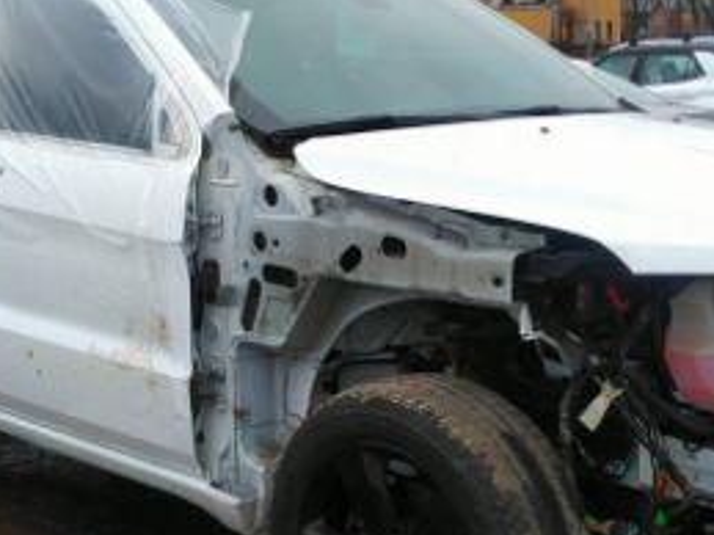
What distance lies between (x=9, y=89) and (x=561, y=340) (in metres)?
2.03

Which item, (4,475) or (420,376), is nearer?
(420,376)

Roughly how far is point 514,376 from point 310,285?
1.75ft

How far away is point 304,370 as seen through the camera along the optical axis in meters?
3.55

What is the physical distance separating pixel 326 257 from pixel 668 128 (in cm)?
120

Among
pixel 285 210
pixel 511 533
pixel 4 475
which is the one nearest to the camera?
pixel 511 533

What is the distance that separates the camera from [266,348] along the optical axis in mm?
3514

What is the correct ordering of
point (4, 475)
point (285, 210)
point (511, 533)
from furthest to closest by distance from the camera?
point (4, 475), point (285, 210), point (511, 533)

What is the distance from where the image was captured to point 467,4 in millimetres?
4856

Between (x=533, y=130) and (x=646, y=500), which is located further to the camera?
(x=533, y=130)

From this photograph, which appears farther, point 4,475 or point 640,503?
point 4,475

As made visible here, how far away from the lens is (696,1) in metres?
67.9

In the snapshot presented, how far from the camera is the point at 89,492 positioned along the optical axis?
519 cm

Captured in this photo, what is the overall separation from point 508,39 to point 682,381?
2.00m

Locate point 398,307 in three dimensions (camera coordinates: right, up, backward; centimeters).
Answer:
(10, -10, -338)

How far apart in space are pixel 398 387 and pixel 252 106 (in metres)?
0.90

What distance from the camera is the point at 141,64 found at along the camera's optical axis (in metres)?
3.78

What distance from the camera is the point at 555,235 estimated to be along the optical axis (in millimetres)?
2971

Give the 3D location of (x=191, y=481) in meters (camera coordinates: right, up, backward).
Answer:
(-0.43, -0.56, -3.67)

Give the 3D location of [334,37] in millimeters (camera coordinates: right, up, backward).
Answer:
(-61, 655, -4114)

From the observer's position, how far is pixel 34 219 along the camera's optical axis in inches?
158

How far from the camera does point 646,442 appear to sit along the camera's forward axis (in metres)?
2.93

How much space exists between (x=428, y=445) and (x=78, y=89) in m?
1.61
